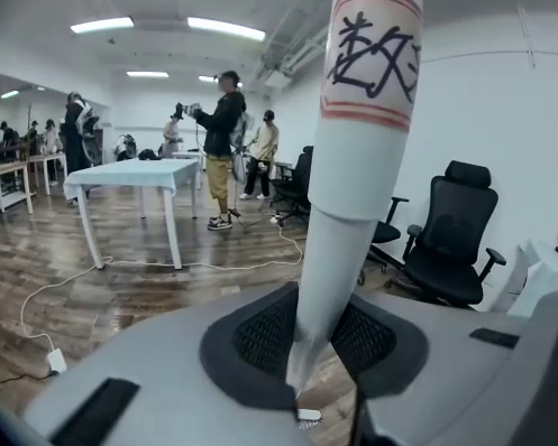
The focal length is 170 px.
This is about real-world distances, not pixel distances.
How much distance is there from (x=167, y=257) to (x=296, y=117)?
3.622 meters

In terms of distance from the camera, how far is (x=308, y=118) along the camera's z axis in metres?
2.948

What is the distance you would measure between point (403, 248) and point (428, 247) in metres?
0.472

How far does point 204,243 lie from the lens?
5.582ft

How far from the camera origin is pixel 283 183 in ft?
8.633

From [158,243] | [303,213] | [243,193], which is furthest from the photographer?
[243,193]

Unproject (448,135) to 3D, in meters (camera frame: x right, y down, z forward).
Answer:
(1.391, -0.706, 0.862)

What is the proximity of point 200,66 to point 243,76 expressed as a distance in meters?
1.291

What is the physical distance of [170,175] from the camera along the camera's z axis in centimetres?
97.8

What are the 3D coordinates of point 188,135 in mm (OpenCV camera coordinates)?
(-3005, -2699, 4804)

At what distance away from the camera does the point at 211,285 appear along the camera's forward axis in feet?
3.951

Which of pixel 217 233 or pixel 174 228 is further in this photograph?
pixel 217 233

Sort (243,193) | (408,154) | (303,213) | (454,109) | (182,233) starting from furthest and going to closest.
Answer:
(243,193) → (303,213) → (182,233) → (408,154) → (454,109)

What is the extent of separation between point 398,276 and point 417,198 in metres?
0.771

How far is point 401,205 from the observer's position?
141.3 centimetres

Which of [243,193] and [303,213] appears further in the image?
[243,193]

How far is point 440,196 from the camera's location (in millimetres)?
889

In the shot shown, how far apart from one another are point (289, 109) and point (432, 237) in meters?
4.258

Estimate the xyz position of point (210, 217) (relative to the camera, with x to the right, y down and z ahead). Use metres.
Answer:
(-0.884, -0.053, 2.176)

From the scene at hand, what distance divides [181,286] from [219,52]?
16.546 ft

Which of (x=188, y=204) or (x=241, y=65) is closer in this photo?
(x=188, y=204)

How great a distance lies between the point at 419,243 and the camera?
3.373 feet

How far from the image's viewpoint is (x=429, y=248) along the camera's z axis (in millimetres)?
969
